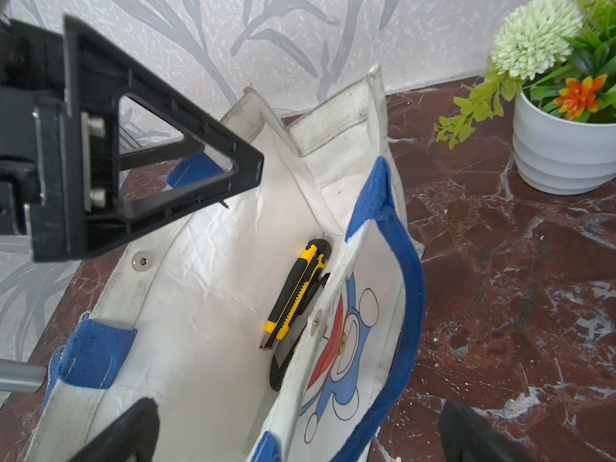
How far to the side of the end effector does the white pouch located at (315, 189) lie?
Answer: Right: 0.016 m.
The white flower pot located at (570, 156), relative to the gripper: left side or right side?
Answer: Right.
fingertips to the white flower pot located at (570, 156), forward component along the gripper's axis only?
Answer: Approx. 0.220 m.
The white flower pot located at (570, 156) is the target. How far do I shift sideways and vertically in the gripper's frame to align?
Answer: Right: 0.260 m and up: 0.039 m.
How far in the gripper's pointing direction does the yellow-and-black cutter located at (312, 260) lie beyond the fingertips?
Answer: Approx. 0.276 m.
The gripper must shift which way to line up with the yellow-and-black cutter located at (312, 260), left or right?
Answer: Right.
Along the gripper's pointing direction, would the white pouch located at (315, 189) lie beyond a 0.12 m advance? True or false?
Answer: True.
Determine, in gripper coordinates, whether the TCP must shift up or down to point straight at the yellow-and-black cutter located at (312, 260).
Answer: Down.
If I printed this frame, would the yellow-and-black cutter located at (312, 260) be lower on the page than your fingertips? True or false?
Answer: False.
